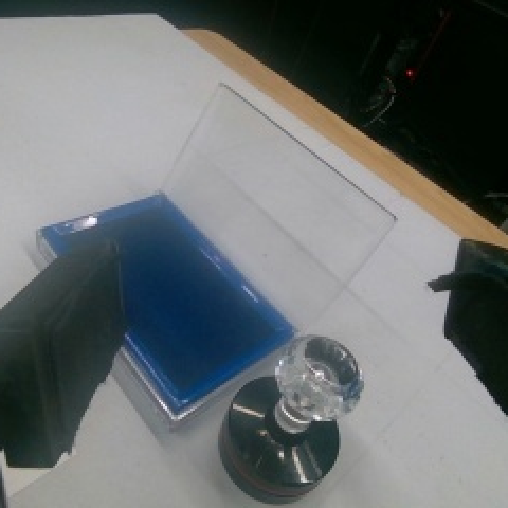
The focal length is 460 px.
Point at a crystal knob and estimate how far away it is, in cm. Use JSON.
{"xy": [316, 373], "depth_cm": 17.1}
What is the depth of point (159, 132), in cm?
39.5
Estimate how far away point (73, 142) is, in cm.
35.0
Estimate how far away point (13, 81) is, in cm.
38.8
